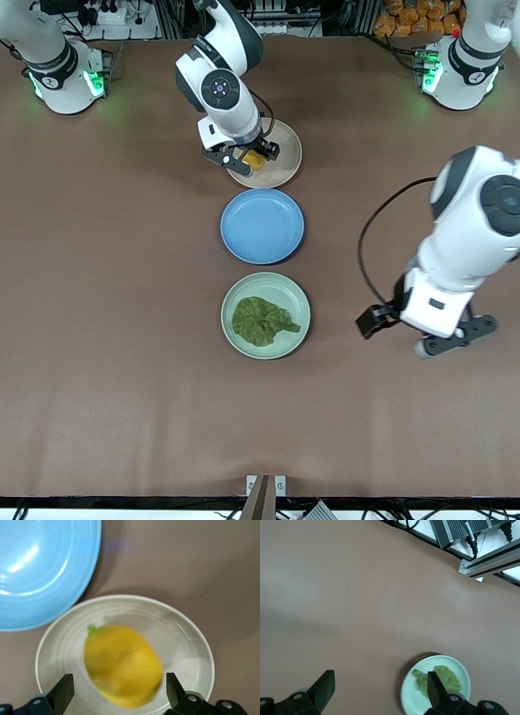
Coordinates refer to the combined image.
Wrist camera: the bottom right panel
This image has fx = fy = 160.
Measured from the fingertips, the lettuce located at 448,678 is 34cm away.
